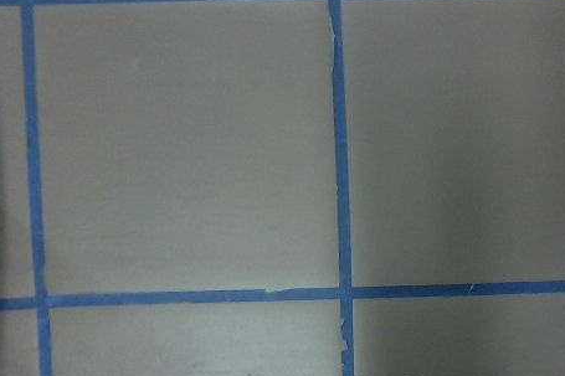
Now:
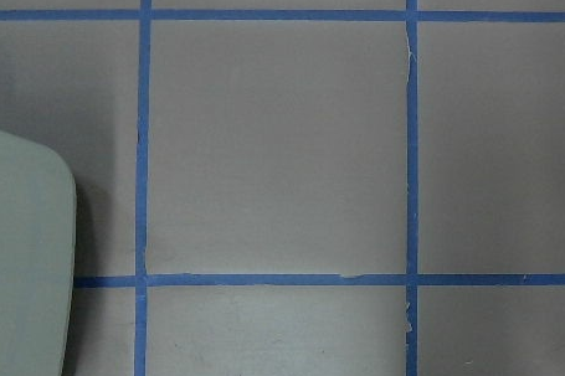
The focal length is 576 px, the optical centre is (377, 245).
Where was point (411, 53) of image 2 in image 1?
[335, 36]
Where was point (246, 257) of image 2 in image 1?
[158, 273]
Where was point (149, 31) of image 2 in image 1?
[32, 19]
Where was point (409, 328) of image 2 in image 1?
[344, 346]
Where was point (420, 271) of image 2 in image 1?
[354, 283]
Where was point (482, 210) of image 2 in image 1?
[421, 213]
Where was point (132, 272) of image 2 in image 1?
[31, 293]
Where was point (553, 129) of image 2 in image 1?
[499, 119]
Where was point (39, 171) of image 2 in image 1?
out of view
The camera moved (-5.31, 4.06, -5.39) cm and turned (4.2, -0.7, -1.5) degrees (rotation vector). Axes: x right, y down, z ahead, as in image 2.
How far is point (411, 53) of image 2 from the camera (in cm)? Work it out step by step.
In image 1: (335, 36)
Lens distortion: small
Corrected for the turn = (335, 36) rotated by (-4.2, 0.7, 1.5) degrees = (348, 82)
Shift in x = 348 - 411 = -63 px
Pixels from centre = 348 - 377 = -29 px
Depth = (focal length * move right - pixels from centre * move ahead) / shift = (576 * (-5.31) - (-29) * (-5.39)) / (-63) = (-3058.56 - 156.31) / (-63) = -3214.87 / (-63) = 51.0 cm
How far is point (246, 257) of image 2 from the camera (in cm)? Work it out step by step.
In image 1: (158, 273)
Lens distortion: small
Corrected for the turn = (158, 273) rotated by (-4.2, 0.7, 1.5) degrees = (164, 310)
Shift in x = 164 - 246 = -82 px
Pixels from centre = 164 - 377 = -213 px
Depth = (focal length * move right - pixels from centre * move ahead) / shift = (576 * (-5.31) - (-213) * (-5.39)) / (-82) = (-3058.56 - 1148.07) / (-82) = -4206.63 / (-82) = 51.3 cm
